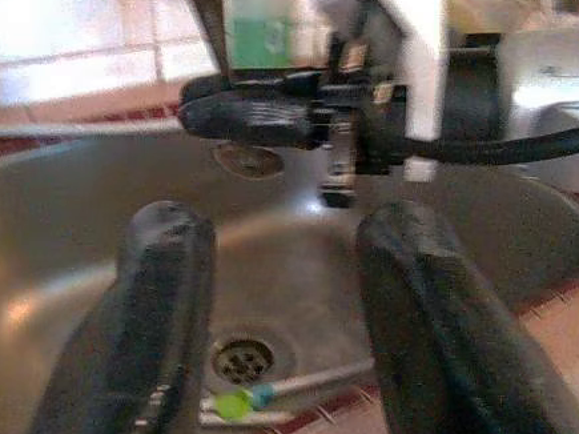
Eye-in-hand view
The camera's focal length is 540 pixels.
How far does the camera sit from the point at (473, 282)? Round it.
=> 8 centimetres.
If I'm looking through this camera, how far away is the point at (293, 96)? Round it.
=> 21 centimetres.
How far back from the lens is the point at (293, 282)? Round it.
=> 52 centimetres.
